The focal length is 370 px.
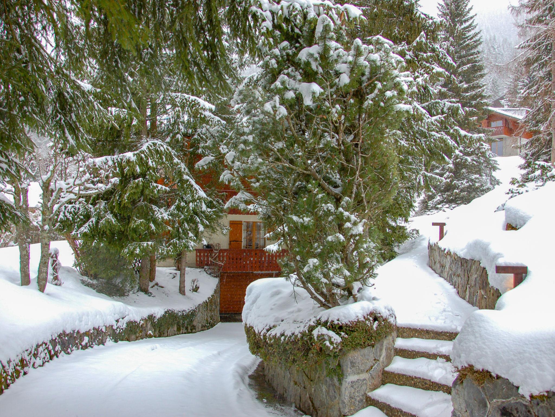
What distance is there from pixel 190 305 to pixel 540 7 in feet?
44.3

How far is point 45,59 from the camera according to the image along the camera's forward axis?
146 inches

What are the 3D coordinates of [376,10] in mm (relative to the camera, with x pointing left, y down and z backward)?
(-1923, -3859, -7133)

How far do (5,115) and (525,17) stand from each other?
676 inches

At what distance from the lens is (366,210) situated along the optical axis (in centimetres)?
481

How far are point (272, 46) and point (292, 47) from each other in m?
0.98

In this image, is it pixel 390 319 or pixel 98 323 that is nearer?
pixel 390 319

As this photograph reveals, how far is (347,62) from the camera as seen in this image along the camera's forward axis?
4578 mm

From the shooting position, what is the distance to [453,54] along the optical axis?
1686 cm

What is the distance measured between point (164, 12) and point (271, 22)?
1.26 metres

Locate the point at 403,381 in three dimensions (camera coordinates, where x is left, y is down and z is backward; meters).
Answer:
(-1.48, 2.03, -4.32)

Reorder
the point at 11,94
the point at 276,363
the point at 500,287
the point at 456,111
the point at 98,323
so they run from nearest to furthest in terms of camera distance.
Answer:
1. the point at 11,94
2. the point at 500,287
3. the point at 276,363
4. the point at 98,323
5. the point at 456,111

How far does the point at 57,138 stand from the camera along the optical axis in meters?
4.27

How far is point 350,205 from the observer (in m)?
4.68

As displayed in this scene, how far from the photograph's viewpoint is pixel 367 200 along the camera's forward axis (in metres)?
4.96

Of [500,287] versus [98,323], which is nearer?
[500,287]

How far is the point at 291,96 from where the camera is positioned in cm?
452

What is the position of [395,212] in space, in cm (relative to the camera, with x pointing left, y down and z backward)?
(-273, 9, -842)

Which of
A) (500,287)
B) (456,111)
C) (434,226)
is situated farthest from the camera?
(434,226)

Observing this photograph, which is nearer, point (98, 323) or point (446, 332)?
point (446, 332)

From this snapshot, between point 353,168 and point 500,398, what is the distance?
3.00m

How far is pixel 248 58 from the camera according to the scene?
470 centimetres

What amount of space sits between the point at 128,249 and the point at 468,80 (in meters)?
17.3
